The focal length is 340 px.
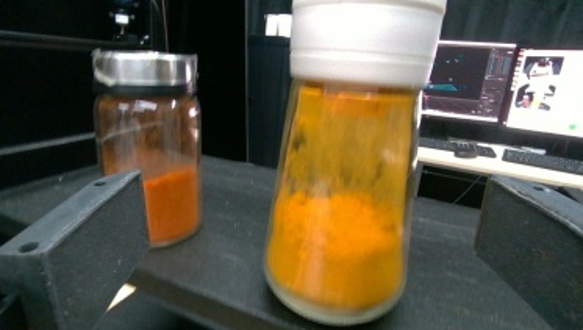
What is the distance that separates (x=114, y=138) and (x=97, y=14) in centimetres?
112.4

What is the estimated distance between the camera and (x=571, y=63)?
1.42 metres

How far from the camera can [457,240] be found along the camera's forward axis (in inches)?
8.86

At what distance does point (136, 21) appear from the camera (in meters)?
1.14

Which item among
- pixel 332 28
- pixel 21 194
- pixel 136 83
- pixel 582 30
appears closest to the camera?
pixel 332 28

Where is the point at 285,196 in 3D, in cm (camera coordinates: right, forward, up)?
(-0.3, 13.7, -1.3)

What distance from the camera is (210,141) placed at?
129.7 cm

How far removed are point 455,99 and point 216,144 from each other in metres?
1.08

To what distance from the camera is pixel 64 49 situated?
0.95 meters

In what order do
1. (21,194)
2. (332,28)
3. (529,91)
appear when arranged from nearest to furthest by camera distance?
1. (332,28)
2. (21,194)
3. (529,91)

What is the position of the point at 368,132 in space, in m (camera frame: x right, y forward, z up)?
(0.026, 0.119, 0.011)

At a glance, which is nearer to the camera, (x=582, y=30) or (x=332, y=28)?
(x=332, y=28)

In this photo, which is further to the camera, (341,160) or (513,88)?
(513,88)

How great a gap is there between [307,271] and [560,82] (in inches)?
69.29

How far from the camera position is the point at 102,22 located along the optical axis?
1.06 meters

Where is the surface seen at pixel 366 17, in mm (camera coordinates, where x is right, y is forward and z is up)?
(24, 108, 47)

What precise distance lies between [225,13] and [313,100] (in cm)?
119.8

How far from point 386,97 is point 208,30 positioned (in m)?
1.22

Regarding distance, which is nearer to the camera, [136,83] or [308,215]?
[308,215]

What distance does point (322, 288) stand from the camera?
0.426 ft

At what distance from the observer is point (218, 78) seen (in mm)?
1240

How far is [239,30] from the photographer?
119.2 centimetres

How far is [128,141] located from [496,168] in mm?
1335
